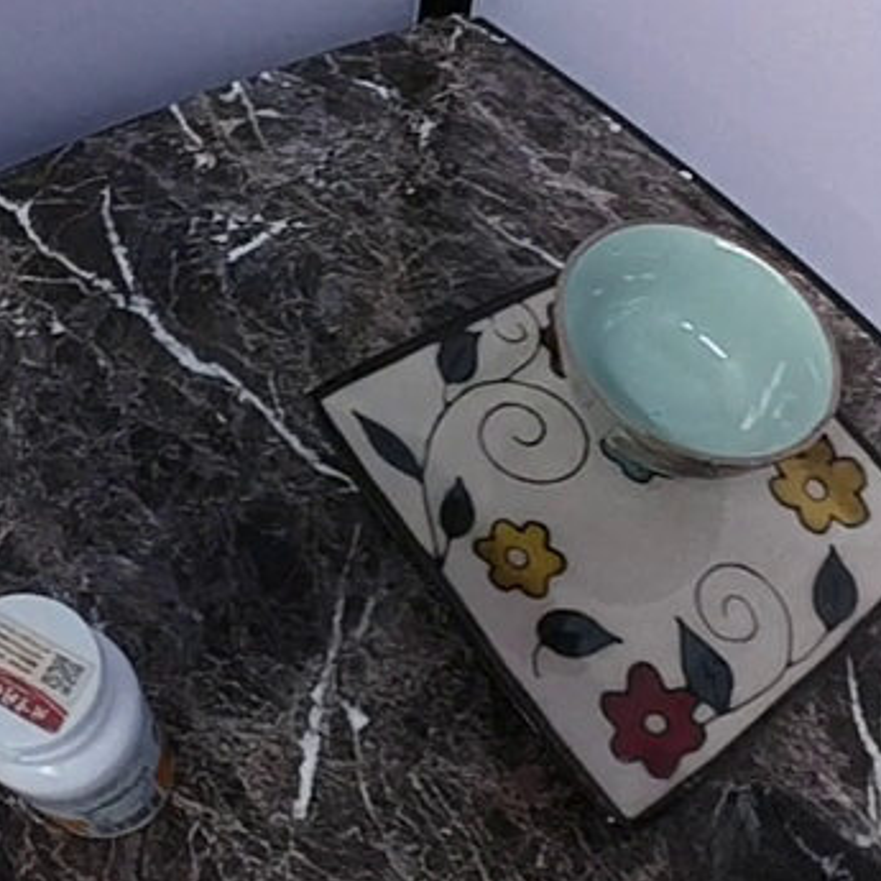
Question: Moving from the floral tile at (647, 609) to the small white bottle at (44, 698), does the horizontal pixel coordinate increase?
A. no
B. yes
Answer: A

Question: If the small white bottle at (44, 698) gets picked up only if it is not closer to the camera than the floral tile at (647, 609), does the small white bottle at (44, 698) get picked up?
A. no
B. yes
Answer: A

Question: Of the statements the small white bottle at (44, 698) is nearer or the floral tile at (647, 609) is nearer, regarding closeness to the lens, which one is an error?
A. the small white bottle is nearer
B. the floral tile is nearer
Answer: B

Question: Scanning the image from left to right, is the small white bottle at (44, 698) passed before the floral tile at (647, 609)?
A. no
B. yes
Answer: B

